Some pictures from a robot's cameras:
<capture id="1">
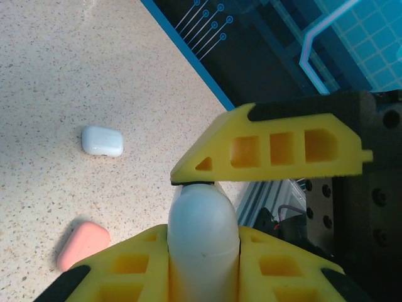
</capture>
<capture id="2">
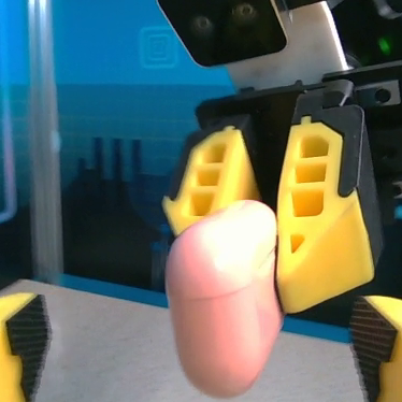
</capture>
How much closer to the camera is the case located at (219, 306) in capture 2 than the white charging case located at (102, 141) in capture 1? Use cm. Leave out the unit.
24.9

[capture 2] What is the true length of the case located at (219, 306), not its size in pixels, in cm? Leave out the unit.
4.9

